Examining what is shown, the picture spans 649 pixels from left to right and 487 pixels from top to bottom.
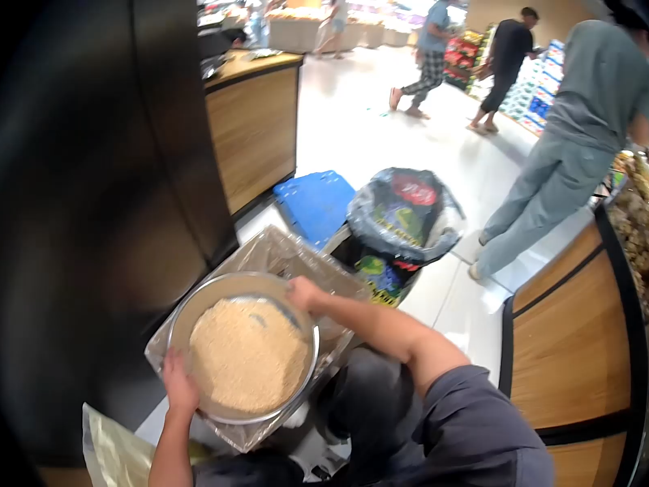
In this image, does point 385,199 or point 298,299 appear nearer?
point 298,299

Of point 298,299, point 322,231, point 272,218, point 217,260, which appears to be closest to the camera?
point 298,299

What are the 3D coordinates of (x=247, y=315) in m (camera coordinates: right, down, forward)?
(-0.210, 0.194, 0.636)

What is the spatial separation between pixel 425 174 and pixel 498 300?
857 millimetres

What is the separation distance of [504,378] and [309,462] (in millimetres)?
885

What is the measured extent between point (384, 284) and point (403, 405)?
30.8cm

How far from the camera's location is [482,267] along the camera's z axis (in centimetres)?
104.9

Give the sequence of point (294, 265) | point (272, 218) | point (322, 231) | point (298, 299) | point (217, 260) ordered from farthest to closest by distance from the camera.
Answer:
point (272, 218)
point (322, 231)
point (294, 265)
point (217, 260)
point (298, 299)

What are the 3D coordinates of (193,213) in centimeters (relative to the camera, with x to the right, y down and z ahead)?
(-28.0, -6.3, 47.3)

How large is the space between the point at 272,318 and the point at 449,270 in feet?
2.92

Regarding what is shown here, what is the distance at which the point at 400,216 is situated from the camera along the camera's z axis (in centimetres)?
70.5

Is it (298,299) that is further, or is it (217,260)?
(217,260)

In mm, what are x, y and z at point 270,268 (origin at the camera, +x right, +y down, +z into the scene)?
(-165, 75, 749)

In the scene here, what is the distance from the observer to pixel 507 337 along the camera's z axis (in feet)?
2.91

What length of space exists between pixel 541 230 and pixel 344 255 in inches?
33.01

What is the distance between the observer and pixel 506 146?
2401 mm

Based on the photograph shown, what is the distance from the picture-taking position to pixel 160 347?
0.49 metres

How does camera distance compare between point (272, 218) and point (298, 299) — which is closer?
point (298, 299)

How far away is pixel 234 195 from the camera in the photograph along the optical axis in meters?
1.01

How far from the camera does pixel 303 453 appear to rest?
0.61 metres

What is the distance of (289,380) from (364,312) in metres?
0.27

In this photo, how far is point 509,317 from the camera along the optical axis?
3.103 feet

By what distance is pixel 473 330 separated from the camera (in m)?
0.92
